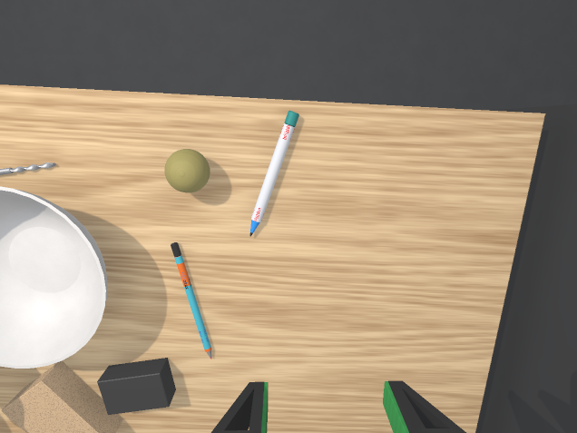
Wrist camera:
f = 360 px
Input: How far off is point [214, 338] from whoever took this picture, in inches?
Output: 15.3 inches
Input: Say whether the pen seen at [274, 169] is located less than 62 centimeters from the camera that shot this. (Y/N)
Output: Y
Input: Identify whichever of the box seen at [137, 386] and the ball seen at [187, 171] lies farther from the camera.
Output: the box
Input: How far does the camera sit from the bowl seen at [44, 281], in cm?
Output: 36.6 centimeters
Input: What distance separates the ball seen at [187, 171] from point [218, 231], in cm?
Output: 7.9 centimeters
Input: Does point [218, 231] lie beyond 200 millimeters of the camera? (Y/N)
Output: Y
